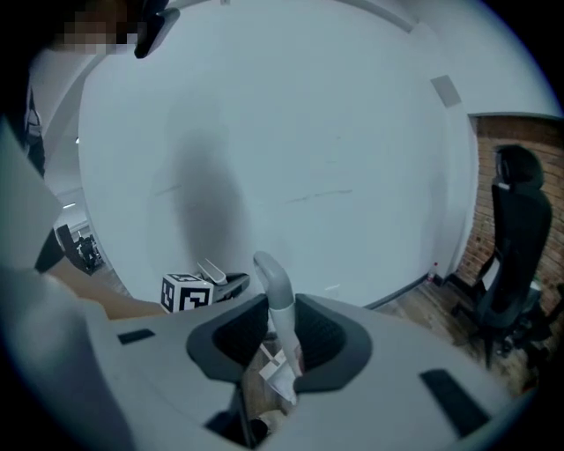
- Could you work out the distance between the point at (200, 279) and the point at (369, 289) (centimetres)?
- About 91.4 centimetres, straight-line.
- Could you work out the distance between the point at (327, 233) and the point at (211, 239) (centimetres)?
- About 46.8 centimetres, straight-line.
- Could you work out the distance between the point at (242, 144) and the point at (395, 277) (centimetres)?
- About 115.7 centimetres, straight-line.
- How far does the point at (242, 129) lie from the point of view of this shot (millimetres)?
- That's 377 millimetres.
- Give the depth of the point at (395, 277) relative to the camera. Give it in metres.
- It's 0.726 metres away.
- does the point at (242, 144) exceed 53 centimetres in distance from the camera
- Nope.
